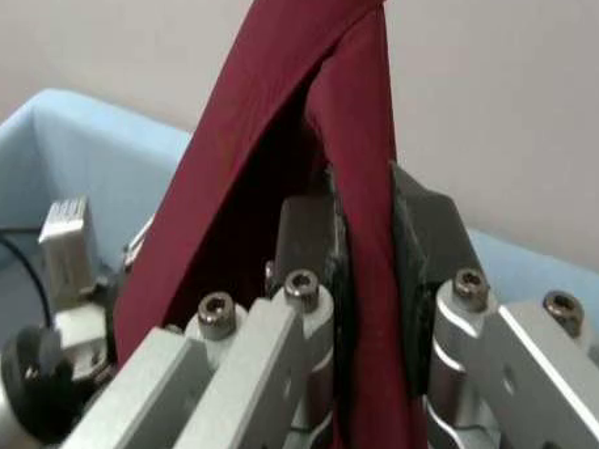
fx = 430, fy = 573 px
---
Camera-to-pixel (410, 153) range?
Pixel (410, 153) sits about 767 millimetres away.
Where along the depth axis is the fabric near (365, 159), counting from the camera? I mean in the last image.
120 millimetres.
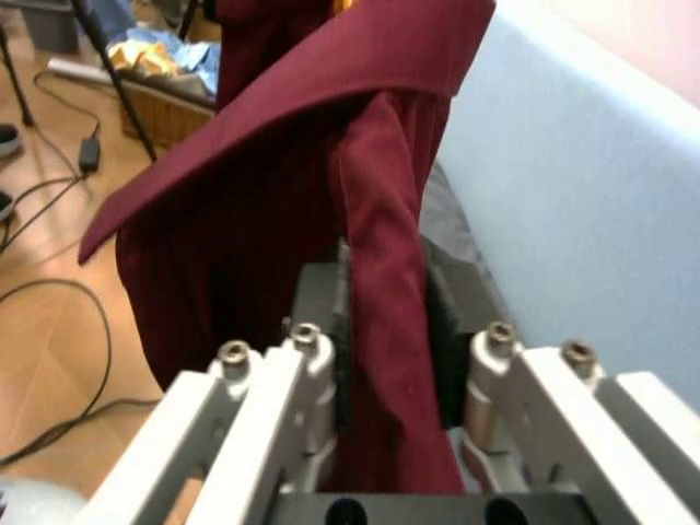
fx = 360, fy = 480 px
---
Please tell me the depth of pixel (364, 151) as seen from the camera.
Approximately 123 millimetres.
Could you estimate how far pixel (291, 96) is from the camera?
130 millimetres, roughly.
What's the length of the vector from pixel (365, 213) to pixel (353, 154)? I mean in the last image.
Estimated: 16 millimetres.
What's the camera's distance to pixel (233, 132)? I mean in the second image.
Its depth is about 133 millimetres.
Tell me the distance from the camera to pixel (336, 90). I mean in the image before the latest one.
Pixel (336, 90) sits about 122 millimetres away.
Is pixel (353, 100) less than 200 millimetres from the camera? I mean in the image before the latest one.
yes
